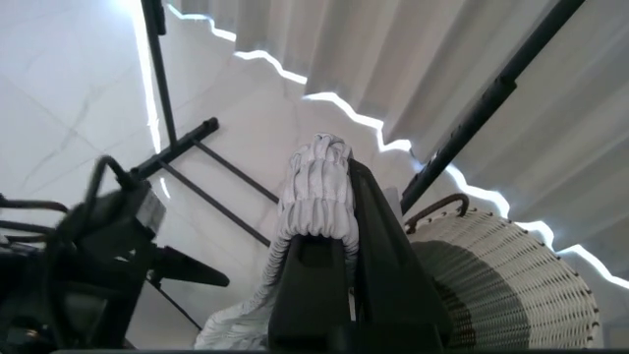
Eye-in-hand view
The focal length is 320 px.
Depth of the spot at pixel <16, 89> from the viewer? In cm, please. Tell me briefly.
From where the picture was taken, the spot at pixel <16, 89> is about 111.9 centimeters away.
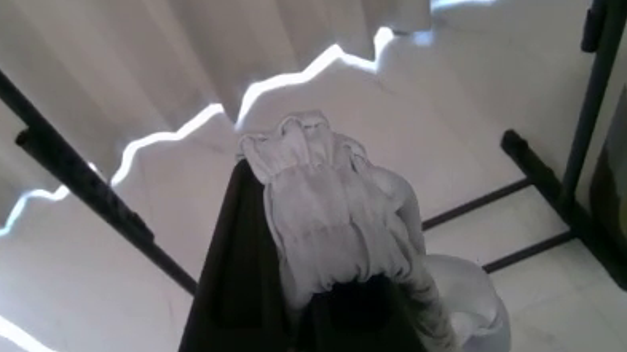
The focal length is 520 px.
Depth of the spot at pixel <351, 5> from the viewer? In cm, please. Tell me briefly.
From where the picture was taken, the spot at pixel <351, 5> is about 136.6 centimeters away.
